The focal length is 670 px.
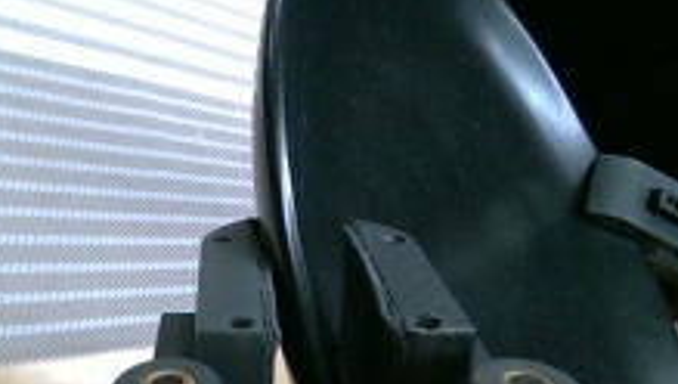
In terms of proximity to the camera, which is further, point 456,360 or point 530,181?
point 530,181

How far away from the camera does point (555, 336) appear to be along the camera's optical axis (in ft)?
0.652

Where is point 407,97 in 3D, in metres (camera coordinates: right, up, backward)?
(0.018, 0.026, -0.191)

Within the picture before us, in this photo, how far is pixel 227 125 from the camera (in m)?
0.403

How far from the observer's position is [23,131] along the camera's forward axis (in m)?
0.284

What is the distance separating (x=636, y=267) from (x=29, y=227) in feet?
0.747

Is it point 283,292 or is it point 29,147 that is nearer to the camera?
point 283,292

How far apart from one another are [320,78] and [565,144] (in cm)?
11.1

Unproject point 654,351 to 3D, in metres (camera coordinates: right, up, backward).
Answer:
(0.096, -0.050, -0.218)

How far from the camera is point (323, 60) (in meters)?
0.165

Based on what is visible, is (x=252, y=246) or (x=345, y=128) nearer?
(x=252, y=246)

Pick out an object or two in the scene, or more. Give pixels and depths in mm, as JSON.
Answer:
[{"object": "plate", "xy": [425, 162], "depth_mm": 190}]

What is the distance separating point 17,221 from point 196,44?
199 mm

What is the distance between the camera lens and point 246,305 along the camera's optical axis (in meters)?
0.078

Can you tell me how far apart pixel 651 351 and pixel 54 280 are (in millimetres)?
214

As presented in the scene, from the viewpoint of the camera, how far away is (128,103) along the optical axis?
346mm

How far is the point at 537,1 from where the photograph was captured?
1.365m

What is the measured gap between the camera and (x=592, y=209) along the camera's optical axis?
0.780 ft
